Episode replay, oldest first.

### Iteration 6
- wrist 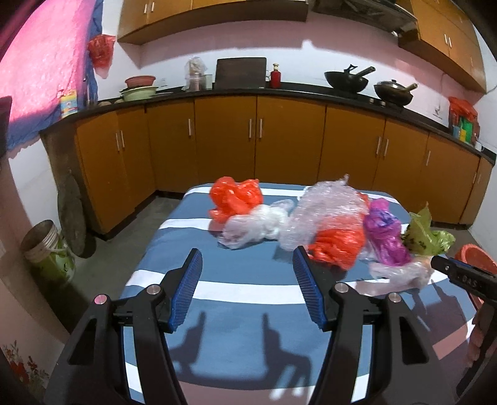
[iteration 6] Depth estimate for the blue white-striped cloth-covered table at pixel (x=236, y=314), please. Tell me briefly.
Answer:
Depth: 181 mm.
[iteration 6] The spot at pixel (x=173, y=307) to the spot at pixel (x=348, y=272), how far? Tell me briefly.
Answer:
About 238 mm.

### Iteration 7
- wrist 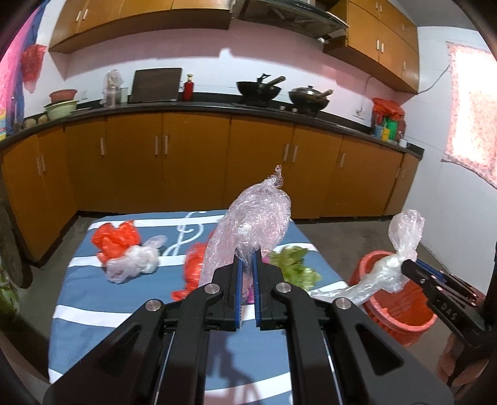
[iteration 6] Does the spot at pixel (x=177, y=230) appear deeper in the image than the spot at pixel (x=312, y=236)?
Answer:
yep
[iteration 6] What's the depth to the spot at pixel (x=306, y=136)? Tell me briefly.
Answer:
Around 958 mm.

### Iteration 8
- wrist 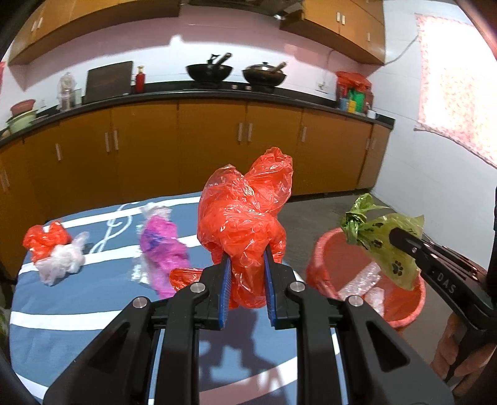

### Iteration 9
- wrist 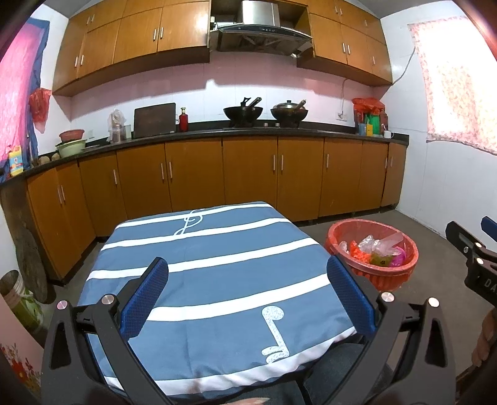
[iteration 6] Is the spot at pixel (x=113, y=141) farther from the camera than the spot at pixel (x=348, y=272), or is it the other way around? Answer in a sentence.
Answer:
The more distant is the spot at pixel (x=113, y=141).
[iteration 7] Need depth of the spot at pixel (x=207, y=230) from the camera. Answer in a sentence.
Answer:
The spot at pixel (x=207, y=230) sits about 434 mm away.
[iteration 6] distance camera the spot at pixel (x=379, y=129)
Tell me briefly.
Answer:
Roughly 833 mm from the viewpoint.
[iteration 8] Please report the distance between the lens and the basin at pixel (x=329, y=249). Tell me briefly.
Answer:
Depth: 385 mm.
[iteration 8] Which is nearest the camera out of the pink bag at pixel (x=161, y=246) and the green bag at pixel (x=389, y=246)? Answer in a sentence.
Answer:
The green bag is in front.
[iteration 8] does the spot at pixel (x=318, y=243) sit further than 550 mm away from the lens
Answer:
nope
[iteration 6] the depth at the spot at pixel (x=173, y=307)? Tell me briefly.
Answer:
67 mm or so.
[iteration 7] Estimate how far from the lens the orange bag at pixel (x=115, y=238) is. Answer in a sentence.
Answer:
I'd say 262 mm.
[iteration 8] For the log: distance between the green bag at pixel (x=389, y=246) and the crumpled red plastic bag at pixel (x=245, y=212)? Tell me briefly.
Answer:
roughly 156 mm
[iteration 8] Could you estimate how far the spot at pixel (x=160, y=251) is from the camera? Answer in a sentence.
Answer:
Its depth is about 233 mm.
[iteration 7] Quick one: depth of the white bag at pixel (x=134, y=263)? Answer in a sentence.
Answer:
I'd say 266 mm.
